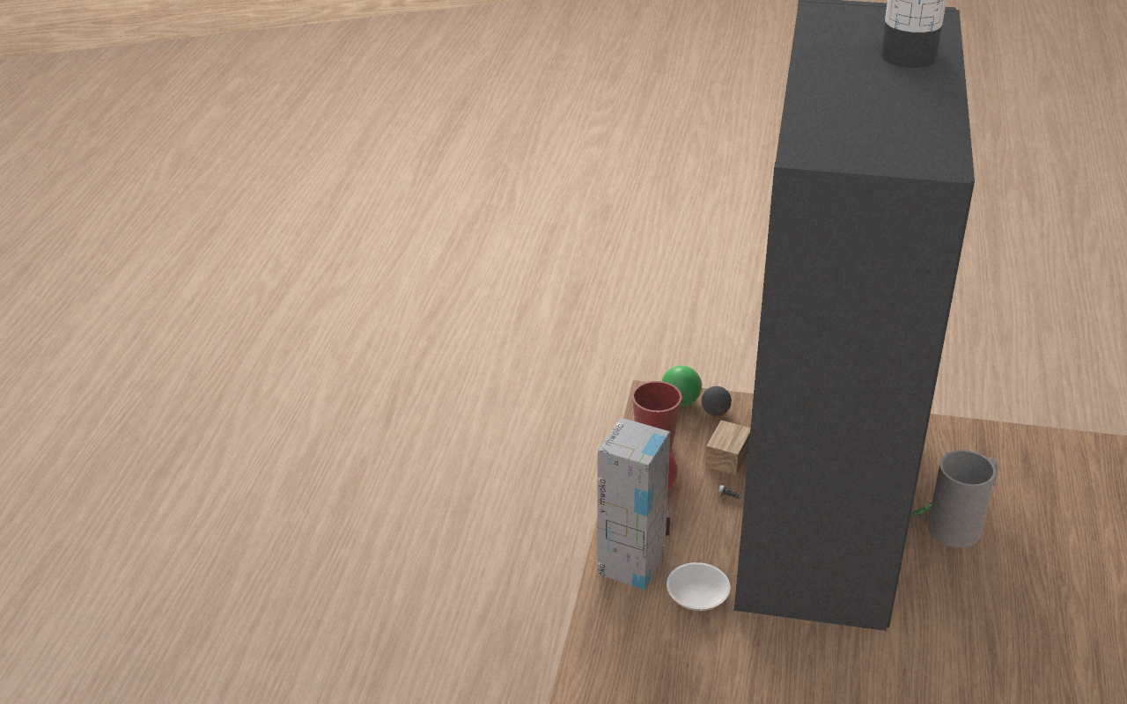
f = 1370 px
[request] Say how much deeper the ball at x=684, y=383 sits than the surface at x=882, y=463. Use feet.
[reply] 1.5ft
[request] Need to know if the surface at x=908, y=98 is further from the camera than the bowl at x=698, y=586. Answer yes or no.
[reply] No
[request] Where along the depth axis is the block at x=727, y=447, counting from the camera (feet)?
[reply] 6.1ft
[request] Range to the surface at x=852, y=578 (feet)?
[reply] 5.2ft
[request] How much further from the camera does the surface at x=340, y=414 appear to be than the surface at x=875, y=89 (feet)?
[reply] 5.0ft
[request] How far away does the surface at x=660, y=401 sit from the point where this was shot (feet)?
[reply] 6.2ft
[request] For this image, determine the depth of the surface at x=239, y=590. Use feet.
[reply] 8.4ft
